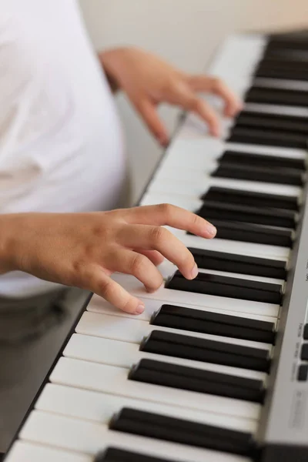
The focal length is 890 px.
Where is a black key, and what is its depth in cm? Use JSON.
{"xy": [182, 432], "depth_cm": 50.6}
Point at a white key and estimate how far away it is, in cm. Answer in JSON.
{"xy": [115, 403], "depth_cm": 52.1}
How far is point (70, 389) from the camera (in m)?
0.531
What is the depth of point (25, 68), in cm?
70.3
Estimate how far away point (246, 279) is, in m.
0.594
